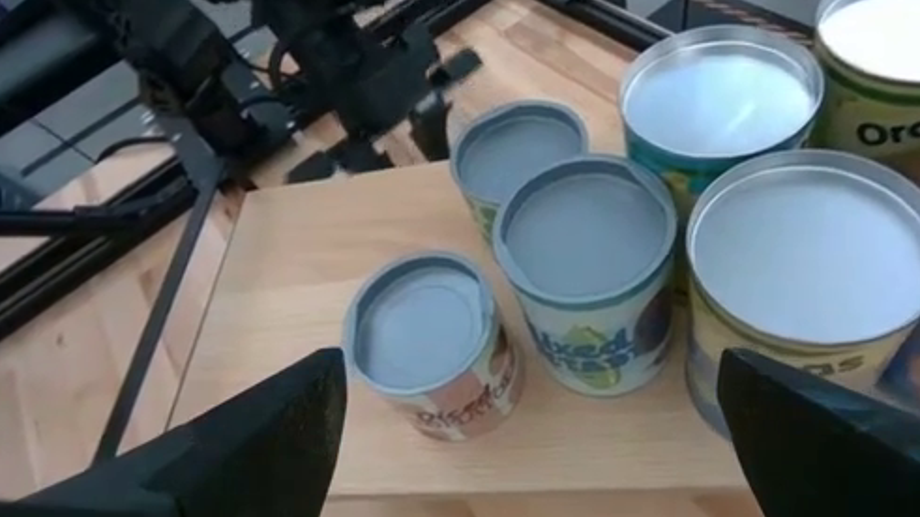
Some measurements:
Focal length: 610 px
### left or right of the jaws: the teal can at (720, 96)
It's right for the teal can at (720, 96).

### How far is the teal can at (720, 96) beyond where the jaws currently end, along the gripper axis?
129 mm forward.

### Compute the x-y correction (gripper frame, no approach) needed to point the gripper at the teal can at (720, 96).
Go 74 mm right and 36 mm up.

